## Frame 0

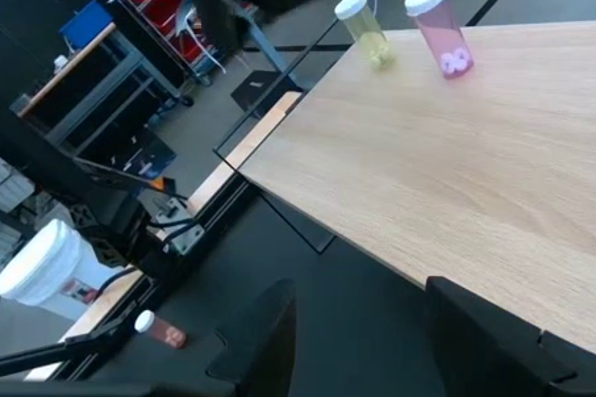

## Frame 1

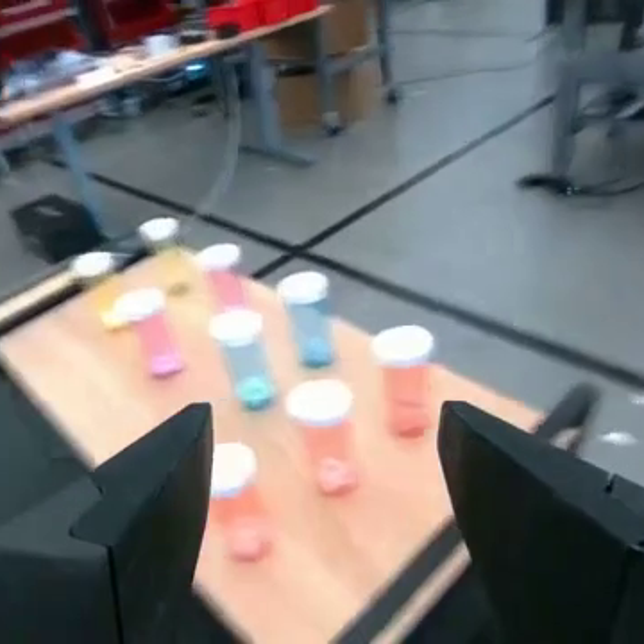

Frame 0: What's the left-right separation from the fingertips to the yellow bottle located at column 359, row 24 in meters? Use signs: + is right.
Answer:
0.022
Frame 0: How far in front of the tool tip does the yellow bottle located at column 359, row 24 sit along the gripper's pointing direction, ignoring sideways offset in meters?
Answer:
0.285
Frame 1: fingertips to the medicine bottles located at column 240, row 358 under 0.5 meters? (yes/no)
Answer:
yes
